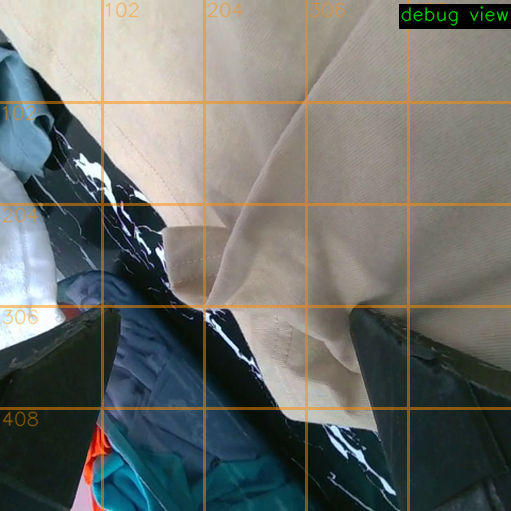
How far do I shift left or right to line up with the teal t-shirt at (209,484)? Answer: left by 17mm
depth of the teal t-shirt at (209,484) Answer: 238mm
